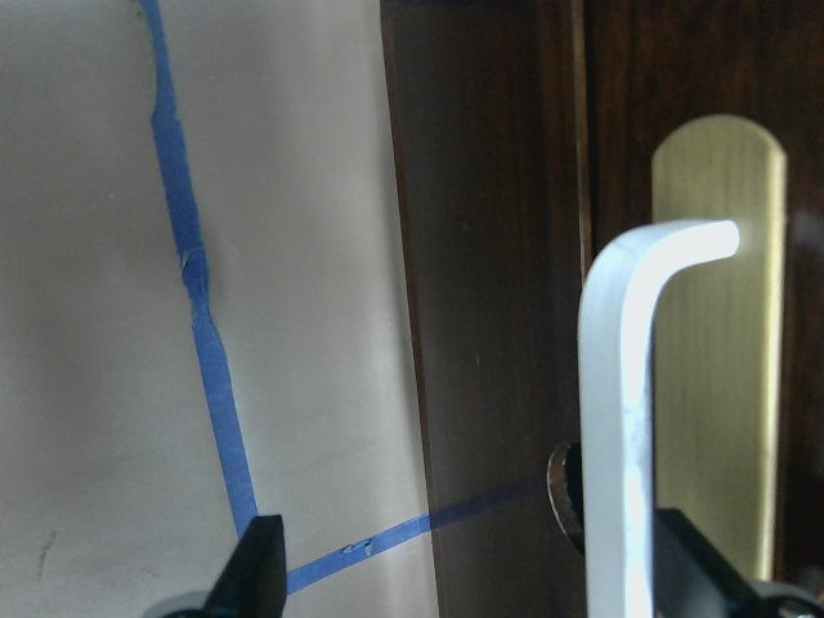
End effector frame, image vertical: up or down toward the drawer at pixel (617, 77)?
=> up
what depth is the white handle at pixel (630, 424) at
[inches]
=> 4.7 inches
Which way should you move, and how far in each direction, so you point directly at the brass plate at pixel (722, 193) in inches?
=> right: 2.0 inches / up: 3.4 inches
